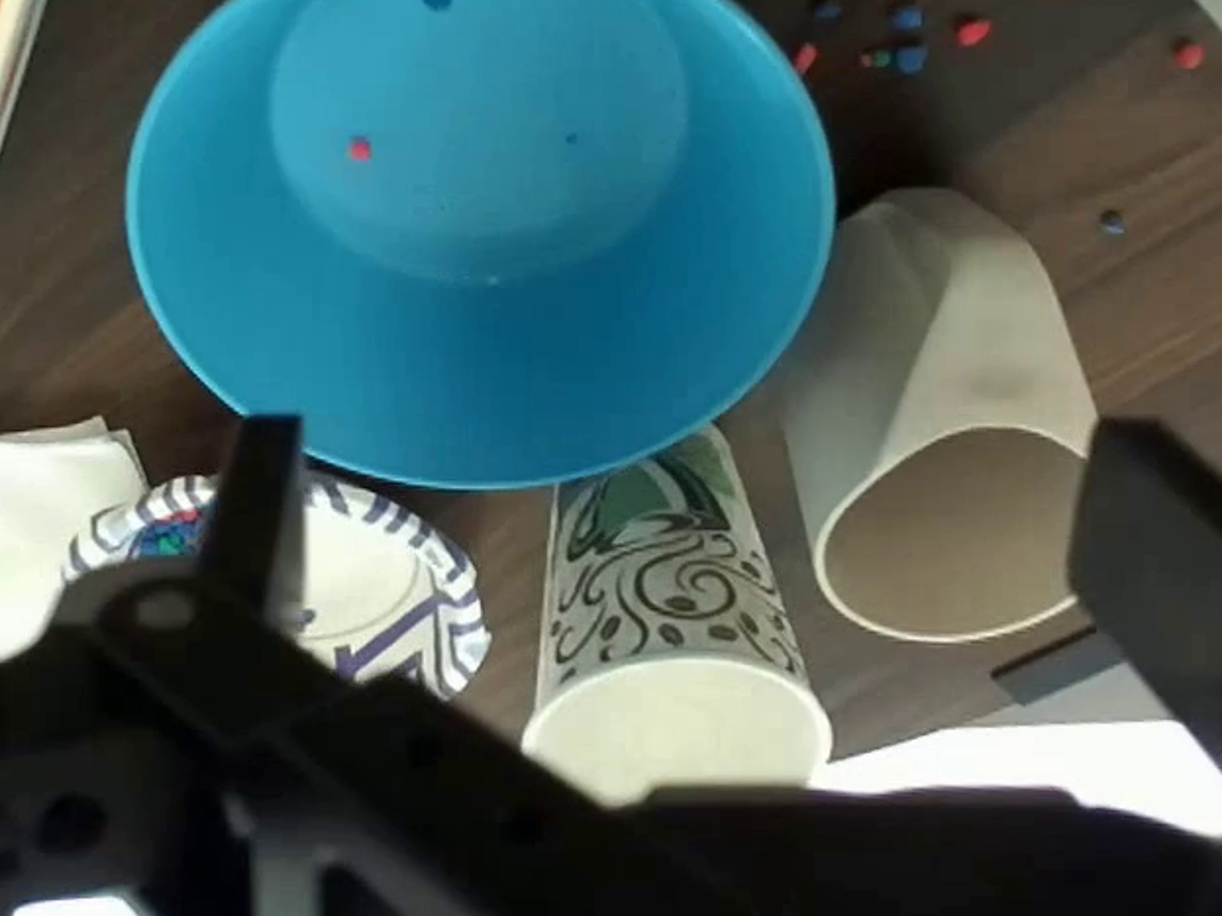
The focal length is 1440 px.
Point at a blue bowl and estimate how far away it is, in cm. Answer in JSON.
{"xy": [487, 365], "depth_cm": 43.3}
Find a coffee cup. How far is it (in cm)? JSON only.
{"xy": [661, 589], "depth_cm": 41.1}
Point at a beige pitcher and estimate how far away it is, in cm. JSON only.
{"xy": [946, 422], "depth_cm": 35.2}
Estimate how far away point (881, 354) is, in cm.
36.7
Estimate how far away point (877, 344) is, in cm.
37.1
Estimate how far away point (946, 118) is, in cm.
40.8
